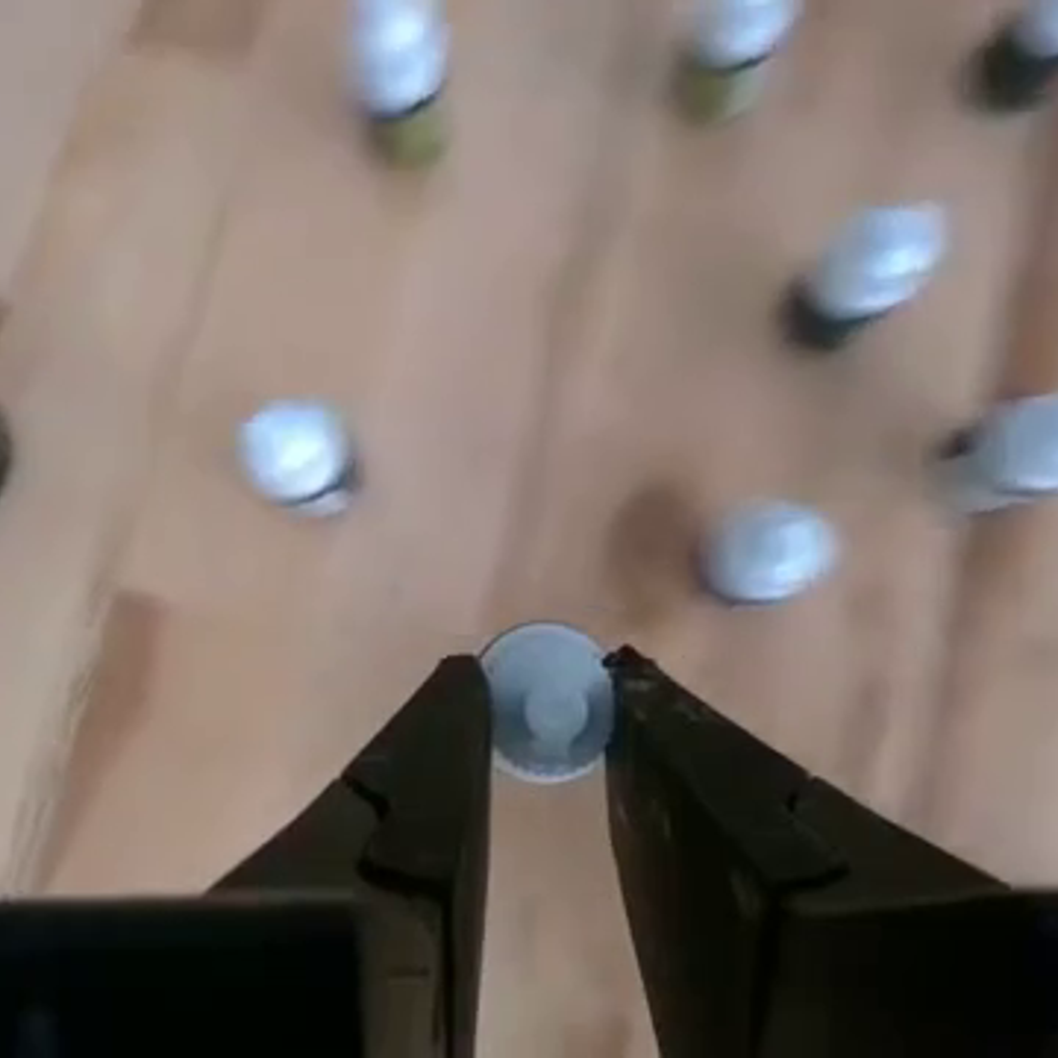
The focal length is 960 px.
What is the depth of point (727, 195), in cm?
21.7
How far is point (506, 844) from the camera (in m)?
0.201
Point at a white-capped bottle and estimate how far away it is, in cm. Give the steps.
Position in the image: (874, 268)
Edge pixels: (835, 240), (900, 305)
Span in pixels = √((900 - 835)² + (305 - 240)²) = 92 px
Real span ≈ 1.8 cm
Distance from the camera = focal length · real span / span in pixels = 960 · 1.8 / 92 = 18.8 cm
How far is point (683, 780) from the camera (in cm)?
7.5
